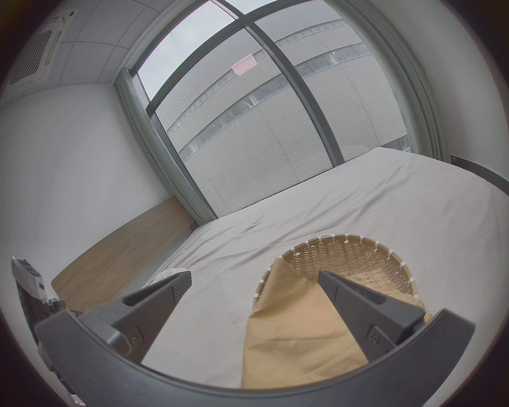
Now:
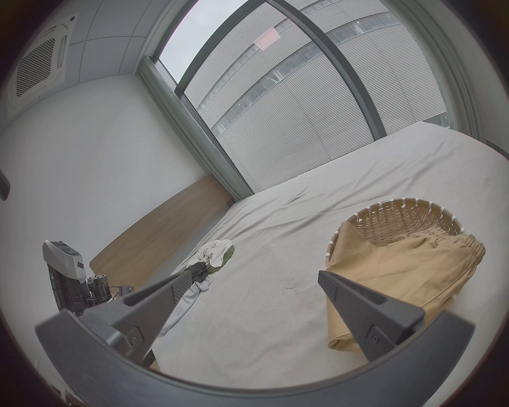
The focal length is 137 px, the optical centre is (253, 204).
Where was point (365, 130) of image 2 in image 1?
[324, 157]
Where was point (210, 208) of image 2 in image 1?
[171, 233]
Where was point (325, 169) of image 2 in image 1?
[283, 197]
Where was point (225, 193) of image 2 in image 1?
[188, 216]
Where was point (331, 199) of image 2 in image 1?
[282, 229]
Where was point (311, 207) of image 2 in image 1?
[263, 237]
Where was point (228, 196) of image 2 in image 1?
[191, 220]
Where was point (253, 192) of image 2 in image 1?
[216, 217]
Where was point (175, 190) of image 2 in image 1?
[136, 212]
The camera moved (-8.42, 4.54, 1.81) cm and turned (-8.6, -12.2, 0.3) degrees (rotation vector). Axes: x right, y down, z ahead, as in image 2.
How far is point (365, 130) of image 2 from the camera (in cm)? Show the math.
In image 1: (324, 157)
Lens distortion: too large to triangulate
Estimated depth ≈ 80.5 cm
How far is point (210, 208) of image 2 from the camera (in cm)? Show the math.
In image 1: (171, 233)
Lens distortion: too large to triangulate
Estimated depth ≈ 140.7 cm
